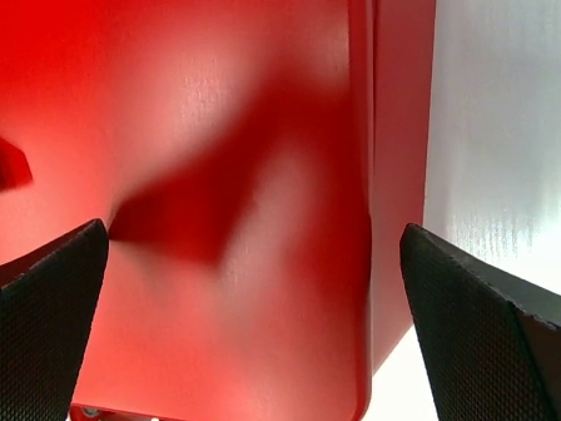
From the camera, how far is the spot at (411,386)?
22.0cm

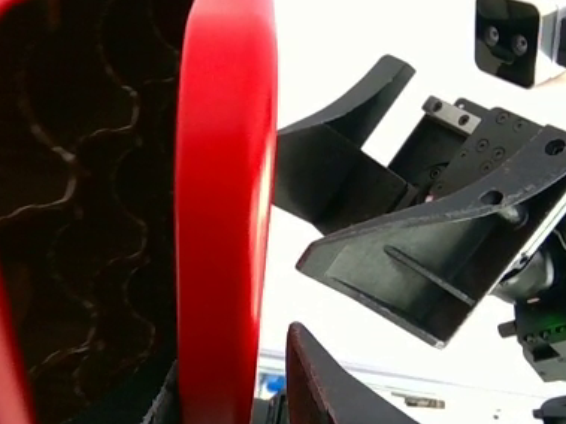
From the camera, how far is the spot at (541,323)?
36.2cm

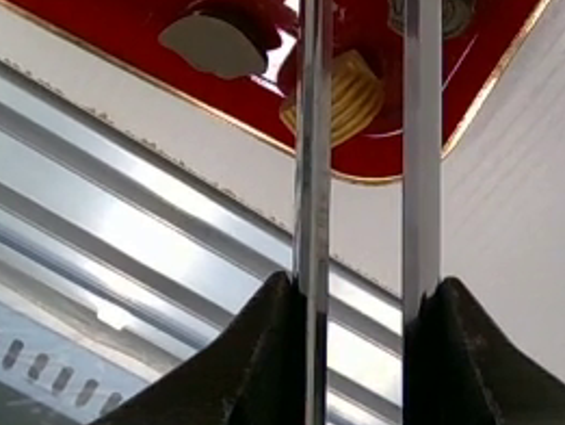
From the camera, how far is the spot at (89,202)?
31.2cm

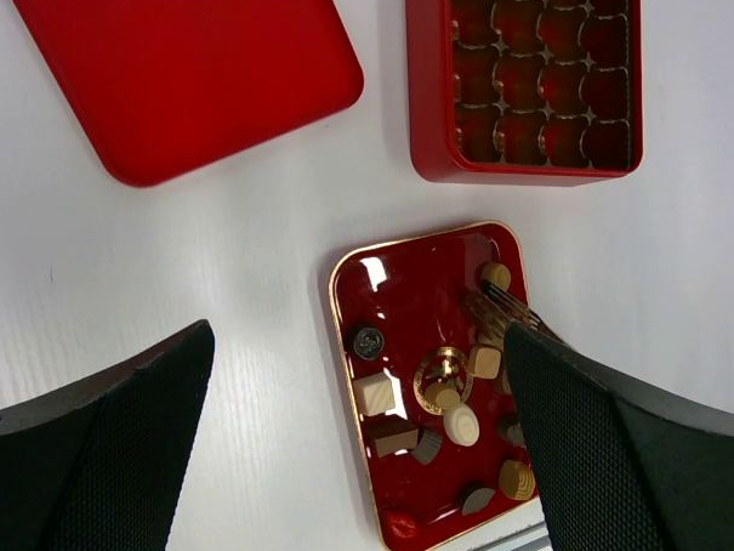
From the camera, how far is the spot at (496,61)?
34.8cm

